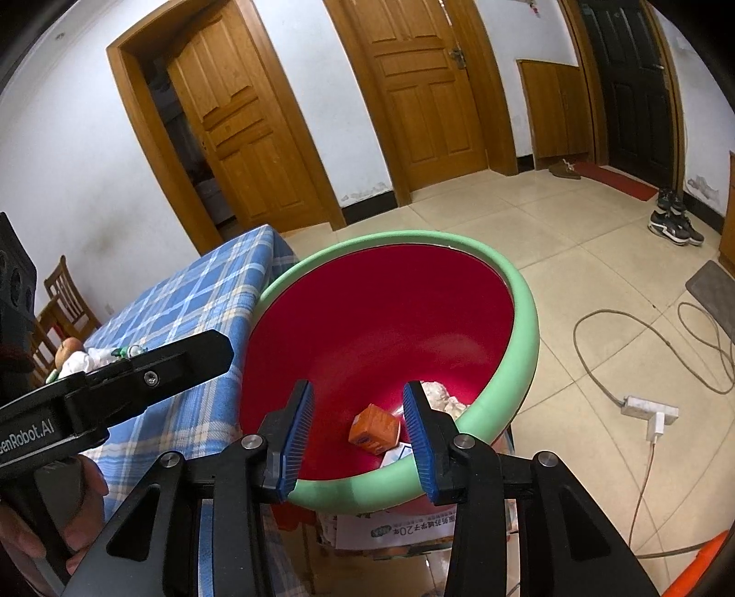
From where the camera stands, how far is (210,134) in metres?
1.569

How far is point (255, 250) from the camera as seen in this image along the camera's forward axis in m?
0.326

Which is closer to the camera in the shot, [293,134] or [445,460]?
[445,460]

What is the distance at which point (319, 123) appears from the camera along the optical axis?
4.351 feet

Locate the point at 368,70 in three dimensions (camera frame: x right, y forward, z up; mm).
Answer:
(42, 1183, 1406)

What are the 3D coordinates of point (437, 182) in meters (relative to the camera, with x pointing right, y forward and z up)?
(0.566, 1.896, 0.982)

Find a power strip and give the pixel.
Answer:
(650,409)

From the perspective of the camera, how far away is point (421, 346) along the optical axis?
334 mm

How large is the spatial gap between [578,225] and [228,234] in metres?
2.739

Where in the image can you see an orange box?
(375,430)

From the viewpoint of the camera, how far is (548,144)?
1.522 m

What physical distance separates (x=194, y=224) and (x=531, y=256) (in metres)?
1.875

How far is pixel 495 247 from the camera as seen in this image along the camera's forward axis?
3.649 ft

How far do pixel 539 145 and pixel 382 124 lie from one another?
1.229 m

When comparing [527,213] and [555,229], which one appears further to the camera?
[527,213]

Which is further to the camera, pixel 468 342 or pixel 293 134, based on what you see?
pixel 293 134

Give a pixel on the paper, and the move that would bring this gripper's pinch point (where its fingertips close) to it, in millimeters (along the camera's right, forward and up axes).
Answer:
(437, 393), offset (97, 219, -65)

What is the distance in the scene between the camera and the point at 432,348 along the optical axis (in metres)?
0.328

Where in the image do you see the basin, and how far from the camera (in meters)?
(524, 331), 0.124 meters

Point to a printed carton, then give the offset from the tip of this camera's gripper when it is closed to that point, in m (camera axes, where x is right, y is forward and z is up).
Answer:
[404, 528], offset (0.052, 0.140, -0.223)

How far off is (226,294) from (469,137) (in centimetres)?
216.8

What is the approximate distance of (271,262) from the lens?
0.335 meters
